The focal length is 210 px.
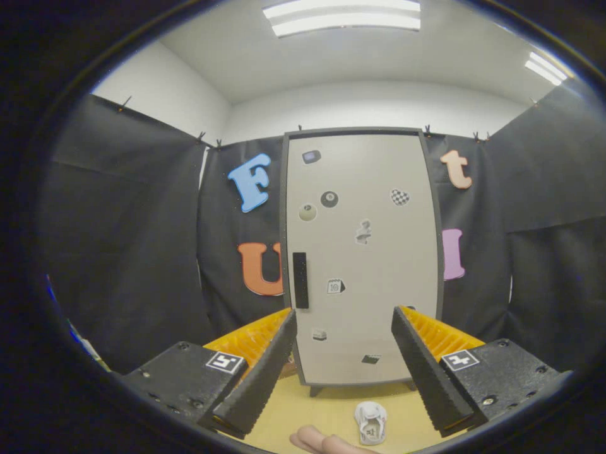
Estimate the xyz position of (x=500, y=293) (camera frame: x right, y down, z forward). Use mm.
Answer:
(1078, 425, 689)

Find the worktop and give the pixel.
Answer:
(319, 410)

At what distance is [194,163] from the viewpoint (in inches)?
49.35

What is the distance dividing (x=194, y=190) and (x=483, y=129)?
2.465m

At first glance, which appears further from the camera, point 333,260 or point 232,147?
point 232,147

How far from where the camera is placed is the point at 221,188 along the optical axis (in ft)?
4.034

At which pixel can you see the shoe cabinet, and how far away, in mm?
(363, 252), 443 mm

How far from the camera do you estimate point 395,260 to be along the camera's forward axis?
0.424 meters

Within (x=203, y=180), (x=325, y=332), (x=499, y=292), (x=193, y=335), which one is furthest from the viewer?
(x=203, y=180)

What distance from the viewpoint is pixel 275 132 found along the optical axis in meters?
1.692

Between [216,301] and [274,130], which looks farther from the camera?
[274,130]

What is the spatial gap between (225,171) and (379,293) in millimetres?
1232

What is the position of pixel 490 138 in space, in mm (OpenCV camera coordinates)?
(1031, -622, 701)

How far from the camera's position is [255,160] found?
47.14 inches

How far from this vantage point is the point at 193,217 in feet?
4.067

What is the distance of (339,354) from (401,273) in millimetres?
294

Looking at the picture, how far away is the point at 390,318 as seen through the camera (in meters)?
0.411

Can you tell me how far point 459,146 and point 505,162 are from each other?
39.1 centimetres

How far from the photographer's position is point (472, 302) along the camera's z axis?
82.6cm
